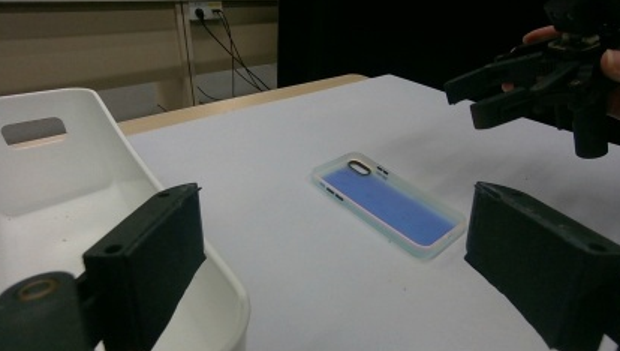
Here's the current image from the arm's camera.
- what is distance of the spot at pixel [268, 248] to the camera
Roughly is fine.
- 10 inches
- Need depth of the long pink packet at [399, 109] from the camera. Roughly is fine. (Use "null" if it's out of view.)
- null
- Give a pixel on the case, and its distance along the optical axis in inches. (Use "null" if it's out of view.)
- [385, 204], 13 inches
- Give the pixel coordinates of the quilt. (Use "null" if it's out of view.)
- null
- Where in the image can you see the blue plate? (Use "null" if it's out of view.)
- null
- Locate the long white bin and estimate the distance from the camera (inches). (Use "null" if it's out of view.)
- [60, 182], 11 inches
